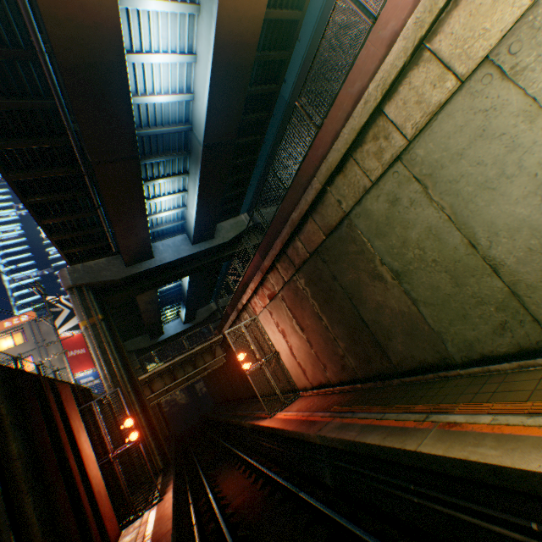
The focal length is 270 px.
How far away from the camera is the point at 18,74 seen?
32.0 feet

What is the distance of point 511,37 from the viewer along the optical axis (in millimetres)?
3926

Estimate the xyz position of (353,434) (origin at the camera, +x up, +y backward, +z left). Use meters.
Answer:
(-4.08, -6.75, -2.06)

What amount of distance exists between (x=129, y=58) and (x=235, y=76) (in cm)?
430

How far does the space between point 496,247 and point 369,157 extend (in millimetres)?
3225

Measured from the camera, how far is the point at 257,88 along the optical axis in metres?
15.4

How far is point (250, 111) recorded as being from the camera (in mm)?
16594

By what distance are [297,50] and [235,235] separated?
14343 mm

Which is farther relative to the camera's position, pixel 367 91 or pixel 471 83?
pixel 367 91

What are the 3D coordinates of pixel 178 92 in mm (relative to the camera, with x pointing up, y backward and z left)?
(8634, -13125, 4491)

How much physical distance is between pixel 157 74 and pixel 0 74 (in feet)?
18.0

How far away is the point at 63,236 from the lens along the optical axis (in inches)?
673

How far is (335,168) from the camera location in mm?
7242

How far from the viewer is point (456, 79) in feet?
15.1

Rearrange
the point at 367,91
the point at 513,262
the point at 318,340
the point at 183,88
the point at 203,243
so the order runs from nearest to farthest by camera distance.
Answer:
the point at 513,262, the point at 367,91, the point at 318,340, the point at 183,88, the point at 203,243

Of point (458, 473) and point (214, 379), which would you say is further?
point (214, 379)

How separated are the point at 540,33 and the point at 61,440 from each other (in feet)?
46.7

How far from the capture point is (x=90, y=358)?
29641 mm

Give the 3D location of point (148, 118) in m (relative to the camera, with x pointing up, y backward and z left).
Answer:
(7.60, -13.55, 6.12)

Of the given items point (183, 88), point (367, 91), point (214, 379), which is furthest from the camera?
point (214, 379)

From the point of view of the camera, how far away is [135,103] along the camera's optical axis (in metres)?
12.3

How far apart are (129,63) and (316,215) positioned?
10268 millimetres

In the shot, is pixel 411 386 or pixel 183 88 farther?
pixel 183 88
